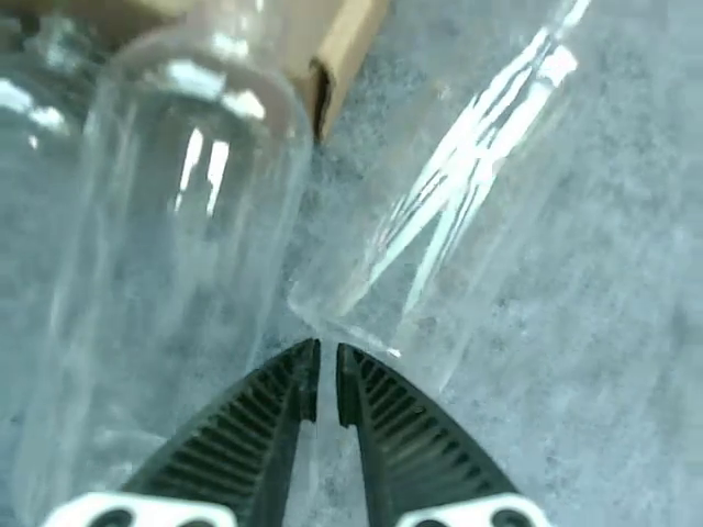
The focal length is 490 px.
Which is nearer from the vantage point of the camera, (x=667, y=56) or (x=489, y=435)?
(x=489, y=435)

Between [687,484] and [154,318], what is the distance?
0.157m

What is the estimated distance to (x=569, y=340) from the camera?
0.145 m

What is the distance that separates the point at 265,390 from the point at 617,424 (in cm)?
10.3

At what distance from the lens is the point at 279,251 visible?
0.137 metres

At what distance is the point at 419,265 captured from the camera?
0.143 meters

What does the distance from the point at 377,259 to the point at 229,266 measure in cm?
4.1

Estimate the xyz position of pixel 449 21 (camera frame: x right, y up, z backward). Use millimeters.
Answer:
(26, 75, -153)

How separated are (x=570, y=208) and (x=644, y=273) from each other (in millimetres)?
30

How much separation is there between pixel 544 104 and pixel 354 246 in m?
0.074

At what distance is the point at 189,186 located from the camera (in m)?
0.128

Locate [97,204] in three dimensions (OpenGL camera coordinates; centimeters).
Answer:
(-7.0, 1.6, -13.1)

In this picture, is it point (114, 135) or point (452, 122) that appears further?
point (452, 122)

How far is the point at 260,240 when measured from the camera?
0.132m

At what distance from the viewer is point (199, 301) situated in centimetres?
12.8

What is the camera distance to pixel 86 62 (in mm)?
139

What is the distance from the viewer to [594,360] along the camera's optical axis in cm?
14.5

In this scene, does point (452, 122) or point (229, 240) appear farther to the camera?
point (452, 122)

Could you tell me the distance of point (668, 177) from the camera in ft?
0.509

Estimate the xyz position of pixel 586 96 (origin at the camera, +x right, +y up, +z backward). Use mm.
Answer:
(69, 53, -156)

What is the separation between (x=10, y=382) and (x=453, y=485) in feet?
0.372
